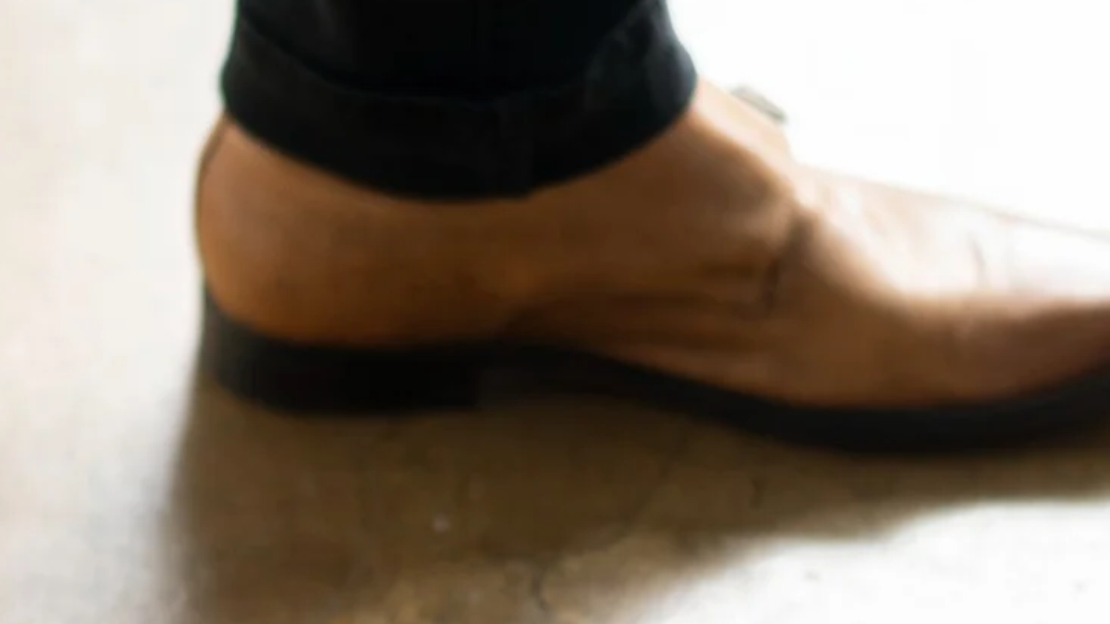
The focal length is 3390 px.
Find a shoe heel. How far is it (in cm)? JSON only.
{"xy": [333, 371], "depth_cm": 100.3}
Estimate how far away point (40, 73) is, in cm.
115.6
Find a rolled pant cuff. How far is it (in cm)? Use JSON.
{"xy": [467, 126], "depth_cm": 95.6}
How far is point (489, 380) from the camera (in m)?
1.019
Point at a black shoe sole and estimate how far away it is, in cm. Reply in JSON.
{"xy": [636, 383], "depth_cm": 100.9}
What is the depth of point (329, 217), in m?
0.974
